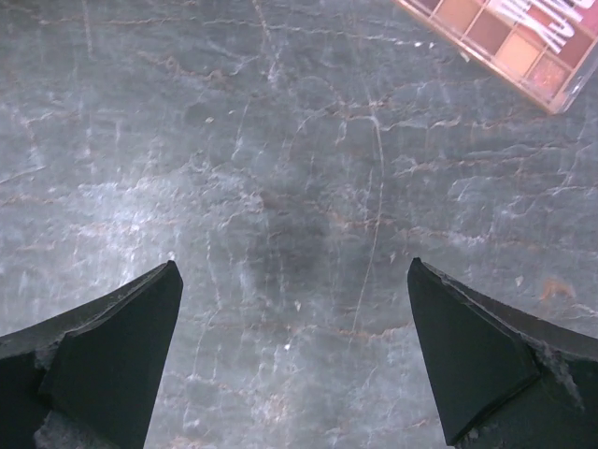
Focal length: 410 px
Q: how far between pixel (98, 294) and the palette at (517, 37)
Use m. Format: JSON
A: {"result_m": 0.256}
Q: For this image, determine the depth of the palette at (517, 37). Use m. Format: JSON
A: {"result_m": 0.203}
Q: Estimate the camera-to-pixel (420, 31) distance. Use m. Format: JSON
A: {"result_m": 0.207}
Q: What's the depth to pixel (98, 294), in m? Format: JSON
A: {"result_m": 0.217}
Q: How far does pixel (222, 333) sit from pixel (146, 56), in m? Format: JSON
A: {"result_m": 0.151}
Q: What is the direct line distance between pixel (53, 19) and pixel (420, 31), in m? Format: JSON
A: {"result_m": 0.187}
